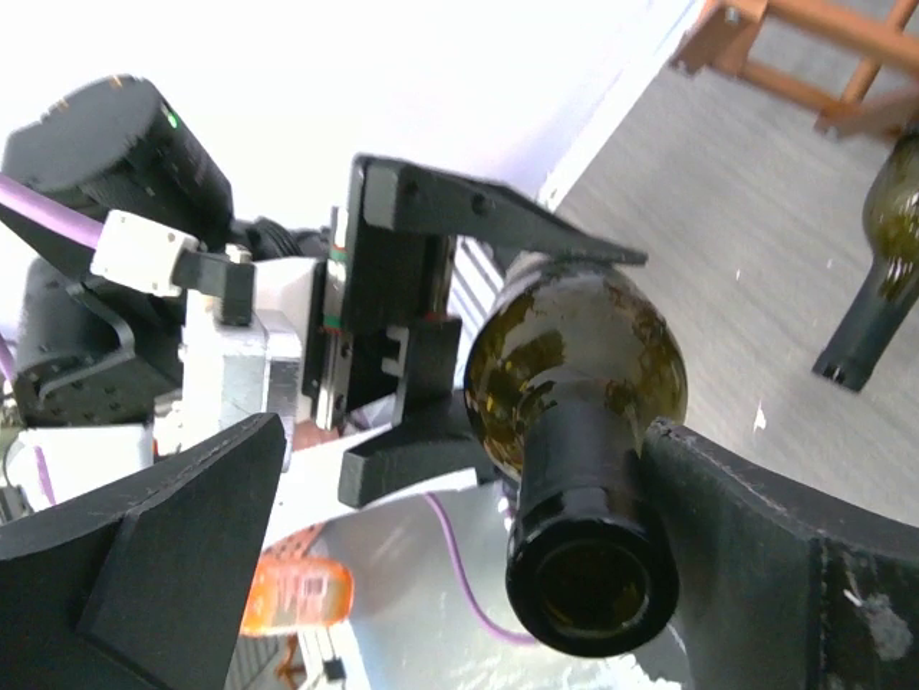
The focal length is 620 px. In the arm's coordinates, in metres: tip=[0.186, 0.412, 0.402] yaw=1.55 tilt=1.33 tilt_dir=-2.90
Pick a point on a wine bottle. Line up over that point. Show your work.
Wine bottle: pixel (576, 377)
Where the gripper would land: (892, 516)
Offset right in the image ≈ 0.011 m, ignoring height (the point only appears left of the landing spot because of the viewpoint)
Offset up in the image ≈ 0.017 m
Image right, in the arm's axes = (cos(yaw), sin(yaw)) = (cos(1.55), sin(1.55)) = (0.021, 1.000)
Image up, in the arm's axes = (-sin(yaw), cos(yaw)) = (-1.000, 0.021)
Move = offset right × image right + offset up × image up = 0.011 × (0.021, 1.000) + 0.017 × (-1.000, 0.021) = (-0.017, 0.011) m
Target = tip + move = (0.186, 0.412) + (-0.017, 0.011) = (0.169, 0.423) m
Distance to move = √((-0.017)² + 0.011²) = 0.02025 m
Lined up before moving (within 0.02 m)? 0.02025 ≥ 0.02, so no
